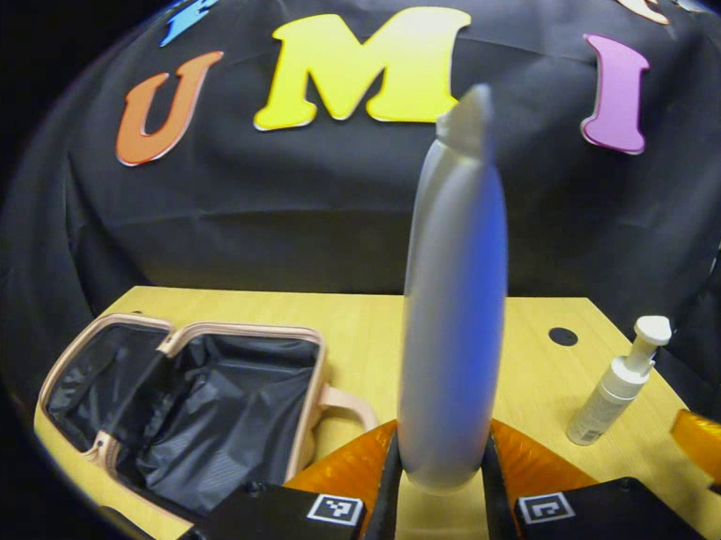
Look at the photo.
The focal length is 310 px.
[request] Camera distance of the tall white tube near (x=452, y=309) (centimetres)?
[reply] Approximately 7.1 cm.
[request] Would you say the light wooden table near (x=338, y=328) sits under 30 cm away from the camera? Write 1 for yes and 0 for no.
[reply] 0
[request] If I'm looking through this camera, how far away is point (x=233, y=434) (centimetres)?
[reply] Approximately 25.5 cm.
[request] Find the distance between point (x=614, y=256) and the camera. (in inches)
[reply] Approximately 17.0 in.
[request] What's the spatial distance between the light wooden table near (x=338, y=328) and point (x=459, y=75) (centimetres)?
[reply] Approximately 50.6 cm.
